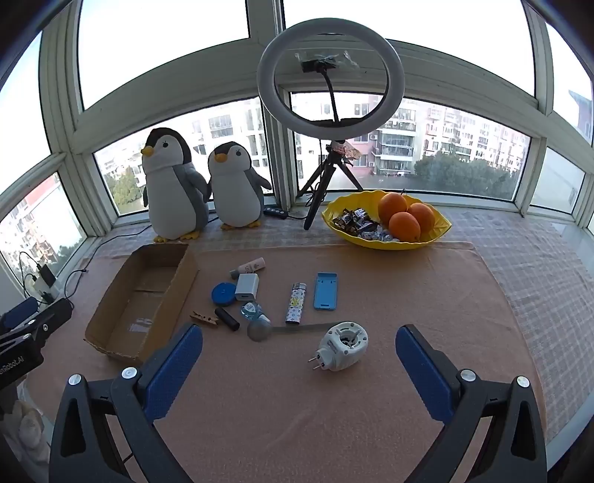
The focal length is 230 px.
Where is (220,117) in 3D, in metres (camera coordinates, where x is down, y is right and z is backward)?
(-0.361, -0.201, -0.489)

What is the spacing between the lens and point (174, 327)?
0.359 m

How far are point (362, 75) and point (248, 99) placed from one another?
0.907 feet

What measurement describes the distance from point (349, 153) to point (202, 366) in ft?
1.684

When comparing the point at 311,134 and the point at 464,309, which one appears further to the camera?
the point at 311,134

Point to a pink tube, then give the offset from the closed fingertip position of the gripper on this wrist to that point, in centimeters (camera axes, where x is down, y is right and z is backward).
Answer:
[249, 267], offset (-1.8, -9.6, -31.0)

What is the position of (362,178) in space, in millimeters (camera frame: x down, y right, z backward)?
(-226, 183, -607)

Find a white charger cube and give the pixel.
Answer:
(246, 287)

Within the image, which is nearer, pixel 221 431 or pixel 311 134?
pixel 221 431

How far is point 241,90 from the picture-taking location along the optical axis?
0.408 metres

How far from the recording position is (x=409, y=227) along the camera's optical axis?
437 mm

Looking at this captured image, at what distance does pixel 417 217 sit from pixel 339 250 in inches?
7.77

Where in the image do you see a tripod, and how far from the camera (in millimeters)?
(335,156), 465 millimeters

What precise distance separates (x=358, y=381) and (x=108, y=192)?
957 millimetres

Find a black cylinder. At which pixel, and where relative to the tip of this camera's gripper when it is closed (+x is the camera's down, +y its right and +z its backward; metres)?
(227,318), offset (0.064, -0.117, -0.227)

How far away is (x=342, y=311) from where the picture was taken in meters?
0.369

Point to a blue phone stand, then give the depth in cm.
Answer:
[326, 291], 39.9 cm

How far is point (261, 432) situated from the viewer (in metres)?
0.232

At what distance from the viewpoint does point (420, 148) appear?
52.7cm

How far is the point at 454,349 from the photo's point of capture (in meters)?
0.285

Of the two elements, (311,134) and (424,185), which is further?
(424,185)

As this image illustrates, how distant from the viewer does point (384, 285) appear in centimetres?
40.1

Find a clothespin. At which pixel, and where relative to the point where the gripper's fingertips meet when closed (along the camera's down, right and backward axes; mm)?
(204, 318), offset (68, -162, -233)
